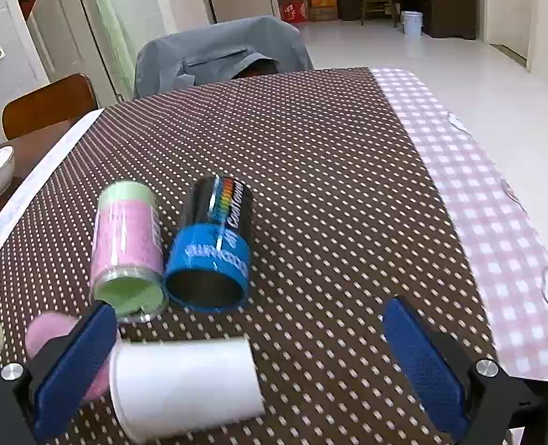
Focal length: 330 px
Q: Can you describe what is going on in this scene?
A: A gripper with two fingers is held over a table covered with a patterned cloth, and several can- or bottle-like objects are on the left side of the table. Some stand upright and others lie on their sides. Behind the table are a chair with a cloth draped over it and a pale floor.
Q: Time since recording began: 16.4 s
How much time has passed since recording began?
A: 16.4 seconds have passed since recording began.
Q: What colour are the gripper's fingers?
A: Dark blue
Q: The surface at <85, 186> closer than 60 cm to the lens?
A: Yes.
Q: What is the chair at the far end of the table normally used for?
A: Sitting on
